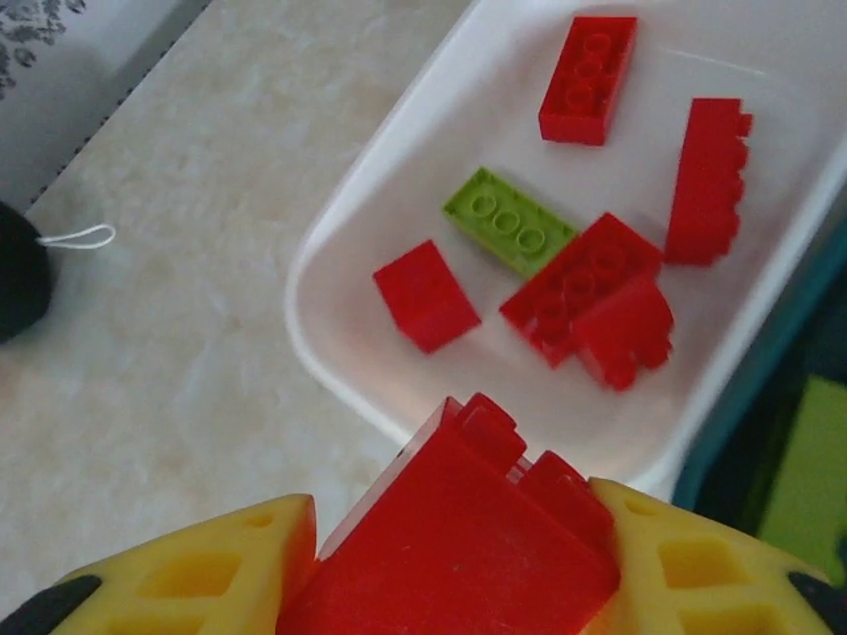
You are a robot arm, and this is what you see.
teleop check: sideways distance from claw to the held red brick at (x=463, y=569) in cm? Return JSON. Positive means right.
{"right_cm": 0.5}

